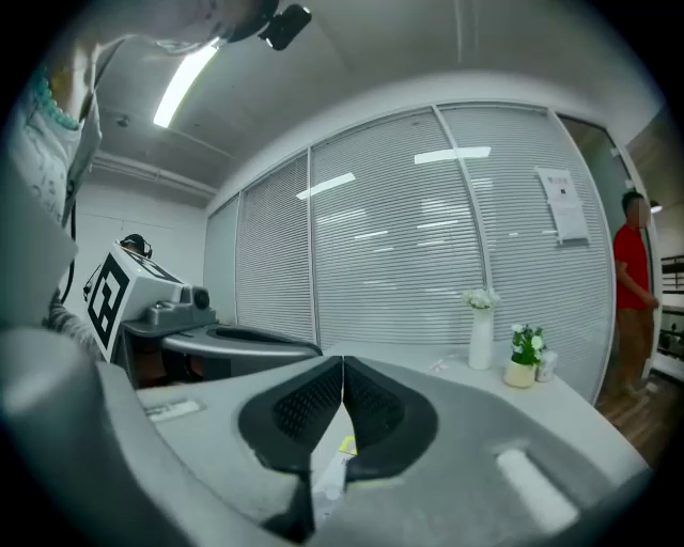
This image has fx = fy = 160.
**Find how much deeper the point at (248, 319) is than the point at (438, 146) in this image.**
Roughly 0.66 meters farther from the camera.

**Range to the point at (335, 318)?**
1.08 meters or so.

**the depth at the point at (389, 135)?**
0.98 meters.

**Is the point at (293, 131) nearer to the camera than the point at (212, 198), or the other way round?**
The point at (293, 131) is nearer.

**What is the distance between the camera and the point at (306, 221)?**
Close to 1.24 meters.

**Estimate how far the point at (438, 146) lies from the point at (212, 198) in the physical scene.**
They're about 3.25 meters apart.

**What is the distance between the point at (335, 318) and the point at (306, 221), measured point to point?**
Looks like 0.78 meters.

